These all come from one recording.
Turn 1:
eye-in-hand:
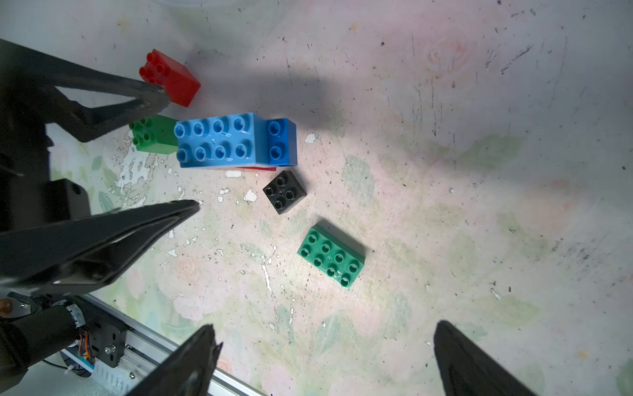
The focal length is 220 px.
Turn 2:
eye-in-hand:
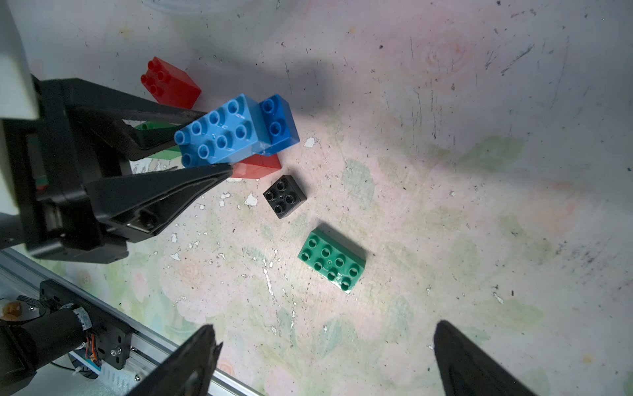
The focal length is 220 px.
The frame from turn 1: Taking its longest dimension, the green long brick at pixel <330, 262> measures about 62 millimetres.
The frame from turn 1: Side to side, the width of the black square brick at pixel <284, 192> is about 36 millimetres.
